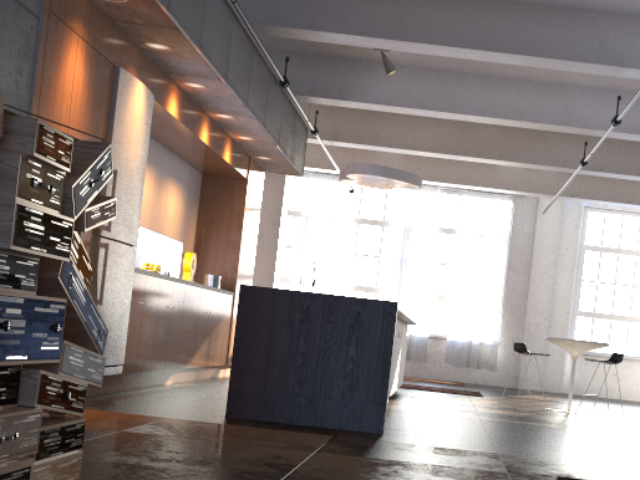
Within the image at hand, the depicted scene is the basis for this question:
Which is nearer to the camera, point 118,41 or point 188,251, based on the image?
point 118,41

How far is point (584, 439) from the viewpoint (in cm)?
932

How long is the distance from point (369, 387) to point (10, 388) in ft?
14.4

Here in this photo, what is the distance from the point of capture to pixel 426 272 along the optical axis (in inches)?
850

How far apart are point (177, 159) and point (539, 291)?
34.6ft

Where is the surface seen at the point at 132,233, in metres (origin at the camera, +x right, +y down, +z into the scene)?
(-1.46, -0.04, 9.00)

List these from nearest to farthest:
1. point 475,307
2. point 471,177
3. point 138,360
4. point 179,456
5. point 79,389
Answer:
point 79,389 → point 179,456 → point 138,360 → point 471,177 → point 475,307

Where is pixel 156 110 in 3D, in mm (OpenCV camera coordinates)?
(-1392, -1108, 9967)

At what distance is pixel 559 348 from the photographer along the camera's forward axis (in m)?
21.2

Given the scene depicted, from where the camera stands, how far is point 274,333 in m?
8.03

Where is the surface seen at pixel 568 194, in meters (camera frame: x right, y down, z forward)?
(4.25, -0.80, 18.76)

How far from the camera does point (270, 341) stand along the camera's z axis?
8.02m

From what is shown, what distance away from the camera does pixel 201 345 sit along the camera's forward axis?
12107mm

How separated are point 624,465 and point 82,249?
4360 millimetres

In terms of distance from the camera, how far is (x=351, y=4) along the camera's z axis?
10.6 meters

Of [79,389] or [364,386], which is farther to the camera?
[364,386]

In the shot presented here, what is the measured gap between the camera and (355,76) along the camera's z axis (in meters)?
13.5

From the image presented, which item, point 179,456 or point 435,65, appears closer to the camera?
point 179,456

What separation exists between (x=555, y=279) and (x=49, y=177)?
60.4 feet

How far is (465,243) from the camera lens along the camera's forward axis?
2161 centimetres

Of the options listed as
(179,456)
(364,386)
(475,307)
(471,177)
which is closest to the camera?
(179,456)

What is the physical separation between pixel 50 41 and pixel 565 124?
24.8ft

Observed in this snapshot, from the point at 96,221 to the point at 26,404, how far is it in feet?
2.41
